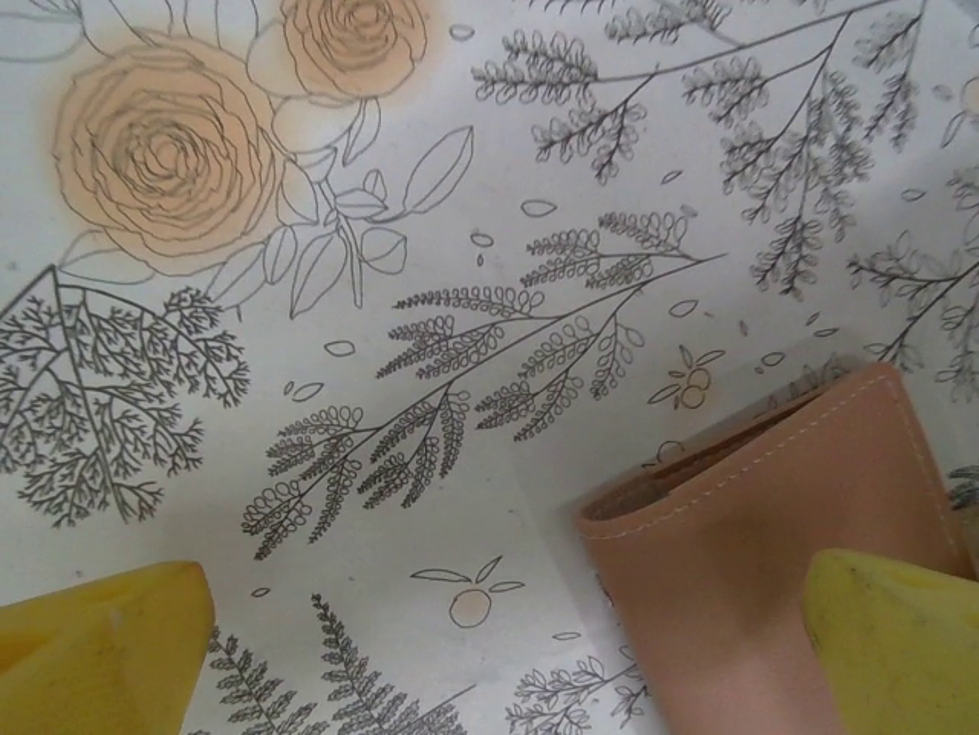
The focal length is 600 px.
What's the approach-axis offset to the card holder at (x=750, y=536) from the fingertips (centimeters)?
1.8 centimeters
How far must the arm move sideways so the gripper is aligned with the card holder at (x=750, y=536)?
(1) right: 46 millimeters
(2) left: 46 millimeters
(1)
